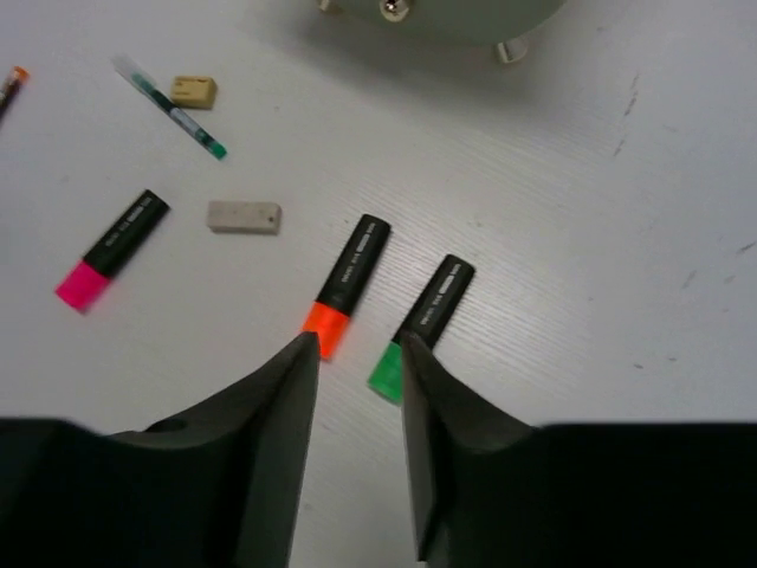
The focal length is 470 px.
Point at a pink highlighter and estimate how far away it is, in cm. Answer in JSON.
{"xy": [88, 281], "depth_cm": 34.8}
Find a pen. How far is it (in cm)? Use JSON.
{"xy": [127, 68], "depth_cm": 39.9}
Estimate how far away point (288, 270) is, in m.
0.343
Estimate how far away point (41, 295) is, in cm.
36.6
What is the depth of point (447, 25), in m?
0.318
